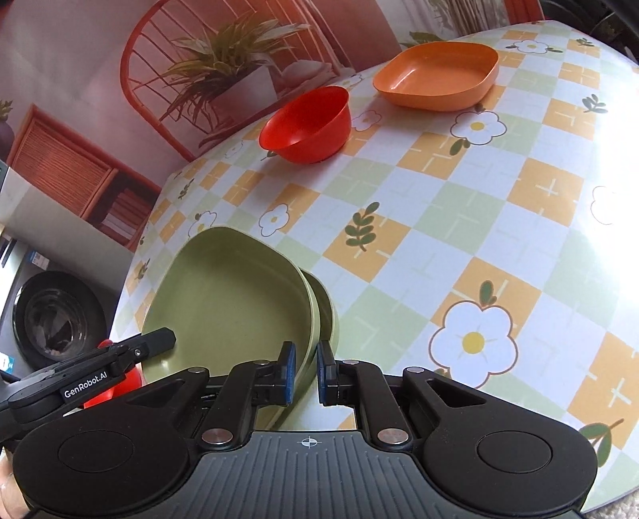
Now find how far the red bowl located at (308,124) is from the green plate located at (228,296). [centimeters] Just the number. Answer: 26.7
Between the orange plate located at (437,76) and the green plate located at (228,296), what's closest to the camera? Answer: green plate
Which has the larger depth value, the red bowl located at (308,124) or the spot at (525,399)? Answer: red bowl located at (308,124)
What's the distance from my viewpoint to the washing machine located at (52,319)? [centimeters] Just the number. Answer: 107.1
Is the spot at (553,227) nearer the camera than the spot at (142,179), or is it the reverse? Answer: spot at (553,227)
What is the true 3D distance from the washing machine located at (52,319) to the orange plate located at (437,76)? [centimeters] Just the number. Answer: 169.2
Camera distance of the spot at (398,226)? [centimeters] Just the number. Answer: 23.4
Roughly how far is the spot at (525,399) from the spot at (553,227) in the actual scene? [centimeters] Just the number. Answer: 12.2
